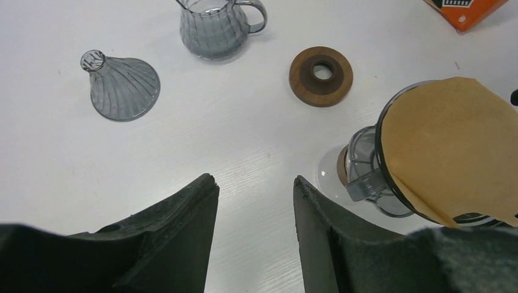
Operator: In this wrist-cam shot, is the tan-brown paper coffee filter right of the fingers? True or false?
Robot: true
